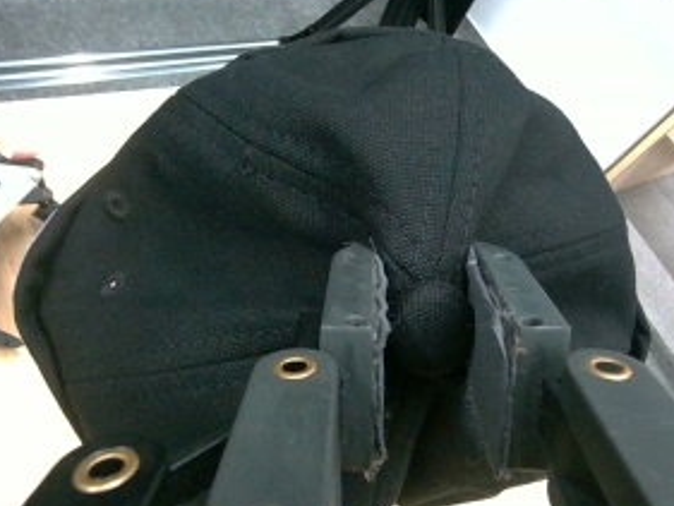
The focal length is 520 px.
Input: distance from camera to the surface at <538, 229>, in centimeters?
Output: 12.4cm
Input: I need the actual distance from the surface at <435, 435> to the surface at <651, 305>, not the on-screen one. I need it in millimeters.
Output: 1577mm
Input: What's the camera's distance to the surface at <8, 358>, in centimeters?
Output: 38.6cm
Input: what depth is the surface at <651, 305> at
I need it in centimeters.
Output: 142.2cm
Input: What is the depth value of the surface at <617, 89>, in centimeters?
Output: 134.6cm
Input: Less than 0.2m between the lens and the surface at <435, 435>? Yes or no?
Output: yes
